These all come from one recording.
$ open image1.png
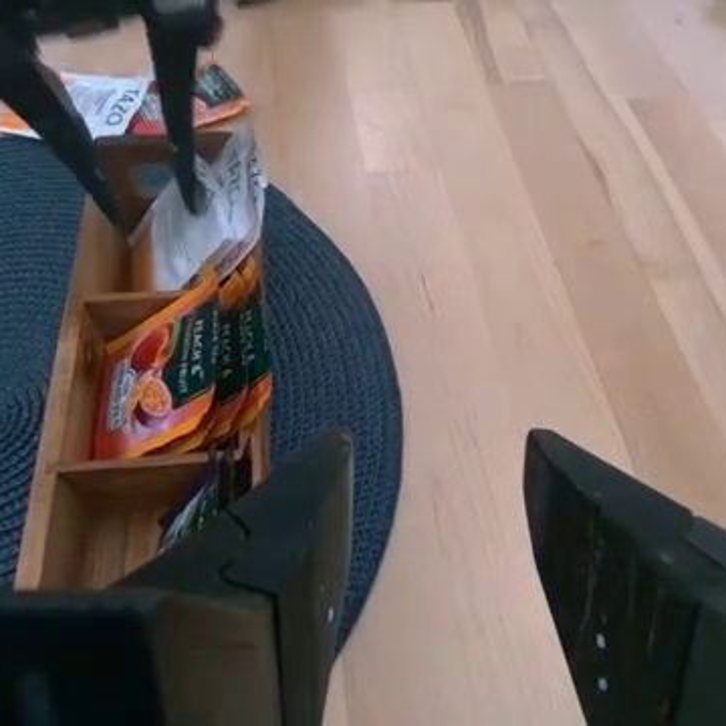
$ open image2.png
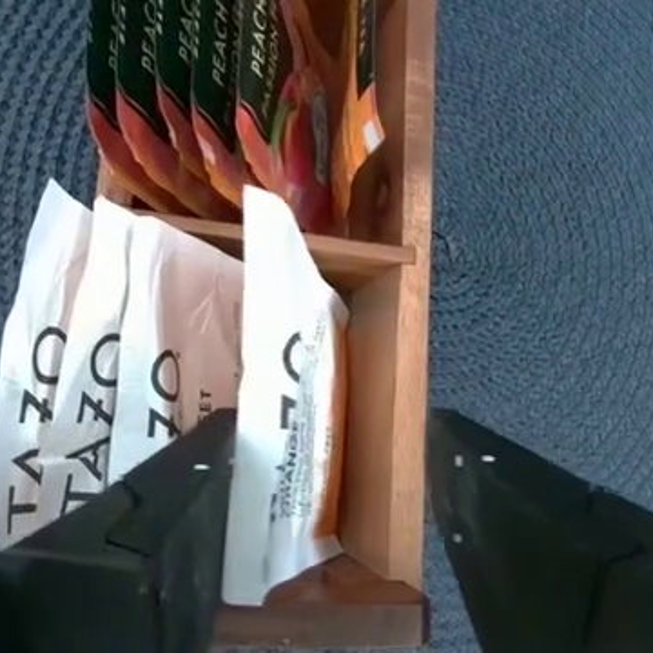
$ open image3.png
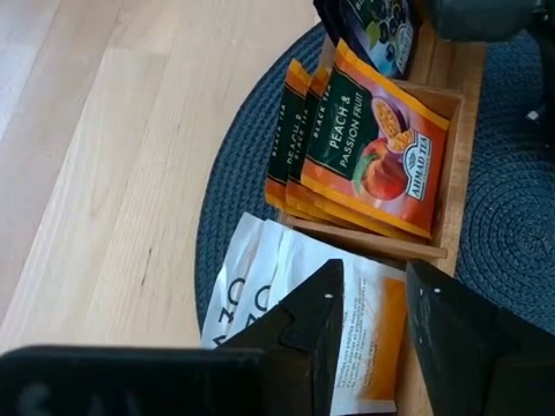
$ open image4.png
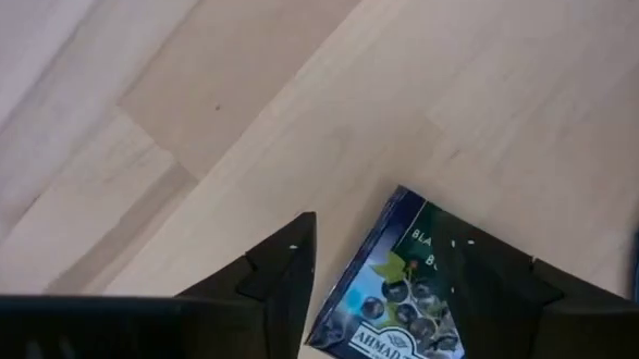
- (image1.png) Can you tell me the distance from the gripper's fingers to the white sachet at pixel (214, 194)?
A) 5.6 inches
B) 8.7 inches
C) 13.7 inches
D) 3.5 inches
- B
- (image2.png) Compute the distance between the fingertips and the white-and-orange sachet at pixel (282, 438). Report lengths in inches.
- 0.5 inches.
